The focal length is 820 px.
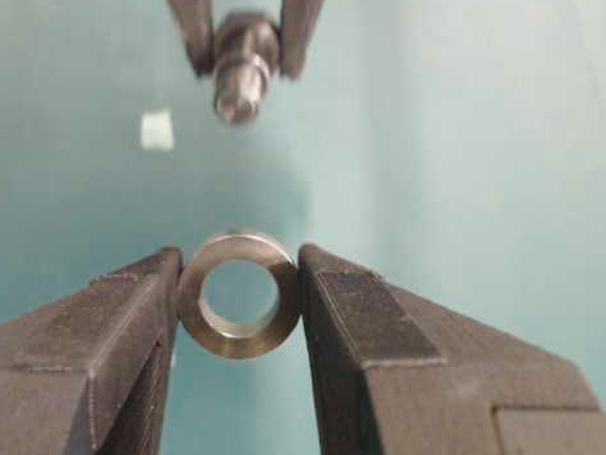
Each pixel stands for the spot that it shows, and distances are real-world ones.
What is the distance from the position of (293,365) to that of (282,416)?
16mm

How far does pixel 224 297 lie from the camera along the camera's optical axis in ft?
0.798

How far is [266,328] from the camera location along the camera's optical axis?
0.160 metres

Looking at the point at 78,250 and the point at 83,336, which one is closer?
the point at 83,336

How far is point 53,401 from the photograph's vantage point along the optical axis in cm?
7.7

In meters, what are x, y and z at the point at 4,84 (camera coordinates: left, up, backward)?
(0.105, 0.050, -0.284)

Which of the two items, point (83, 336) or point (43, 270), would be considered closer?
point (83, 336)

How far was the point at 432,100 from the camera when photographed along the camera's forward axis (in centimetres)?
30.6

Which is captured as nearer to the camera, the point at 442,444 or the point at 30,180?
the point at 442,444

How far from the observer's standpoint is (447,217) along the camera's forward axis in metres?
0.274

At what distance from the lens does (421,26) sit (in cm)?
32.4

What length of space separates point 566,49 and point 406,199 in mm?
106

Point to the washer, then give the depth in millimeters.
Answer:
[239,339], 160 millimeters

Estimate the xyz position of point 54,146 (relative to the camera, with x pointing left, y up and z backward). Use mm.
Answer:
(83, 27, -272)

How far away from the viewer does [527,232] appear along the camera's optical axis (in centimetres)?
27.5

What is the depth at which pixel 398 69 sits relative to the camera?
31.0cm

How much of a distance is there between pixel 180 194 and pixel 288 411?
0.081 meters

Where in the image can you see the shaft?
(240, 70)

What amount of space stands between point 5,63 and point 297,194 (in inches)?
4.61
